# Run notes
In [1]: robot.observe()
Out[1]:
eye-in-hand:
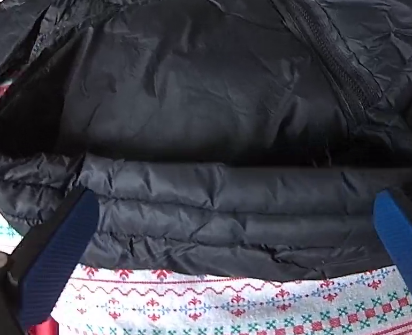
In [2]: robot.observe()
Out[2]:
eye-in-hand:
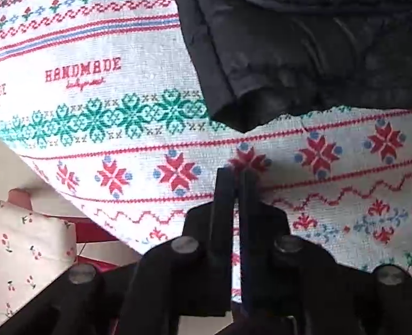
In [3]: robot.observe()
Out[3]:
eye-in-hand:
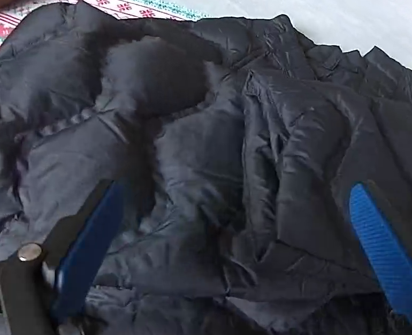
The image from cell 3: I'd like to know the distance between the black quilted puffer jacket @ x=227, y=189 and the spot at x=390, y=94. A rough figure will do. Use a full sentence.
The segment joining the black quilted puffer jacket @ x=227, y=189 and the spot at x=390, y=94 has a length of 23 centimeters.
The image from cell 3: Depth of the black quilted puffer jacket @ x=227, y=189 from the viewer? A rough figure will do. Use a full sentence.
In camera coordinates, the black quilted puffer jacket @ x=227, y=189 has a depth of 17 centimeters.
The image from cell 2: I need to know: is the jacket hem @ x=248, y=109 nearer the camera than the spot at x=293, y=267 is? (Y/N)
N.
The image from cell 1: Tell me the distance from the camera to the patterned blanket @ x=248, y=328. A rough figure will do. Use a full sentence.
The photo places the patterned blanket @ x=248, y=328 at a depth of 19 centimeters.
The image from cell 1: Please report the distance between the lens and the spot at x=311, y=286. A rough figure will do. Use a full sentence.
The z-distance from the camera to the spot at x=311, y=286 is 20 centimeters.
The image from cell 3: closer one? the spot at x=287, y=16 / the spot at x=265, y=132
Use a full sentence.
Of the spot at x=287, y=16 and the spot at x=265, y=132, the camera is closer to the spot at x=265, y=132.
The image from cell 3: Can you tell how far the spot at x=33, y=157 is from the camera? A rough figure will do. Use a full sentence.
The spot at x=33, y=157 sits 16 centimeters from the camera.
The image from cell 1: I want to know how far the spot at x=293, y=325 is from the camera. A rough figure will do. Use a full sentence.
The scene depth at the spot at x=293, y=325 is 19 centimeters.
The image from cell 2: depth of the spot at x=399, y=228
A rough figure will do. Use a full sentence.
Relative to the camera, the spot at x=399, y=228 sits at a depth of 13 centimeters.
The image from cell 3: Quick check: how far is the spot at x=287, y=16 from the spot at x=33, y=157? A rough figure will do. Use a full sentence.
From the spot at x=287, y=16 to the spot at x=33, y=157 it is 29 centimeters.
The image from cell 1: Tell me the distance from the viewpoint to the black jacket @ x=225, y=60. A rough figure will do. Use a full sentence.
From where the picture was taken, the black jacket @ x=225, y=60 is about 21 centimeters away.
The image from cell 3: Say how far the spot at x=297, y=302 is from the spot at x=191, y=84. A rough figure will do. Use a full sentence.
The direct distance between the spot at x=297, y=302 and the spot at x=191, y=84 works out to 15 centimeters.
